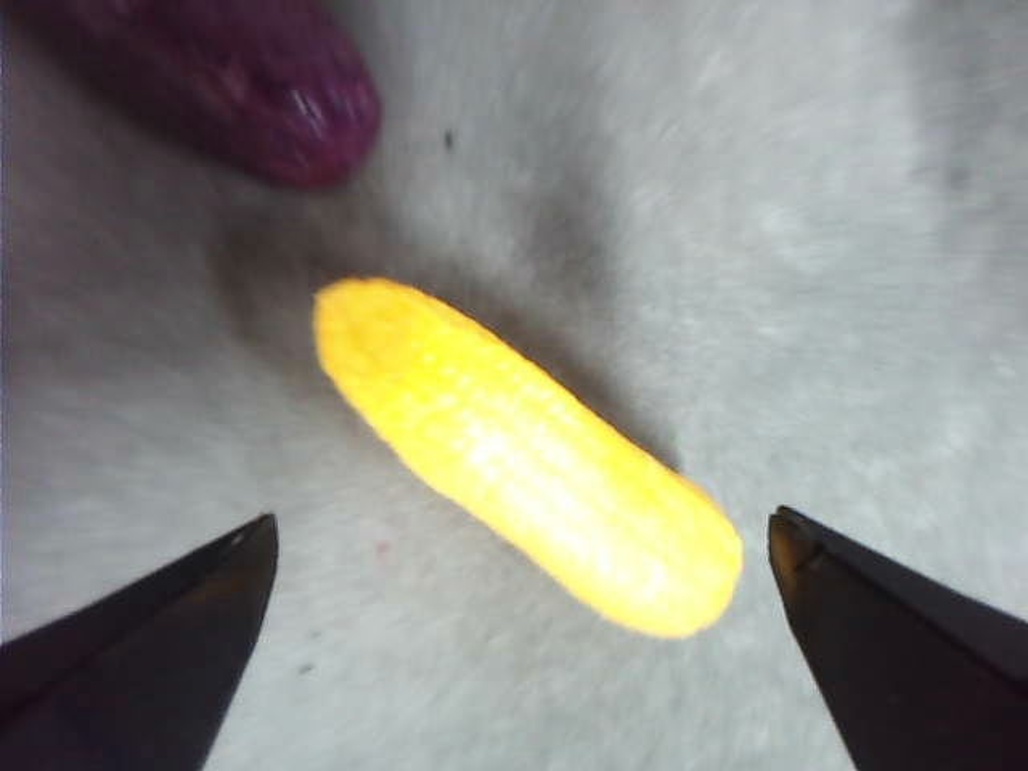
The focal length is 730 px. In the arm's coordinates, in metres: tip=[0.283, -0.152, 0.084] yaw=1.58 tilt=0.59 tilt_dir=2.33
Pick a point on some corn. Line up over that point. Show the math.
Corn: at (522, 458)
Spot straight below the gripper: (407, 494)
Error right in the picture: about 0.015 m
Error up in the picture: about 0.012 m
Picture right, in the arm's axes = (cos(yaw), sin(yaw)) = (cos(1.58), sin(1.58)) = (-0.009, 1.000)
Picture up, in the arm's axes = (-sin(yaw), cos(yaw)) = (-1.000, -0.009)
Move = error right * picture right + error up * picture up = 0.015 * (-0.009, 1.000) + 0.012 * (-1.000, -0.009) = (-0.012, 0.015) m
New position = tip + move = (0.283, -0.152) + (-0.012, 0.015) = (0.271, -0.137) m
Length of the move = sqrt((-0.012)^2 + 0.015^2) = 0.019 m
Already lined up (within 0.02 m)? 0.019 < 0.02, so yes
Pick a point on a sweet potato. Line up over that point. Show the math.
Sweet potato: at (243, 82)
Spot straight below the gripper: (407, 494)
Error right in the picture: about -0.045 m
Error up in the picture: about 0.088 m
Picture right, in the arm's axes = (cos(yaw), sin(yaw)) = (cos(1.58), sin(1.58)) = (-0.009, 1.000)
Picture up, in the arm's axes = (-sin(yaw), cos(yaw)) = (-1.000, -0.009)
Move = error right * picture right + error up * picture up = -0.045 * (-0.009, 1.000) + 0.088 * (-1.000, -0.009) = (-0.088, -0.046) m
New position = tip + move = (0.283, -0.152) + (-0.088, -0.046) = (0.195, -0.198) m
Length of the move = sqrt((-0.088)^2 + (-0.046)^2) = 0.099 m
Already lined up (within 0.02 m)? 0.099 >= 0.02, so no
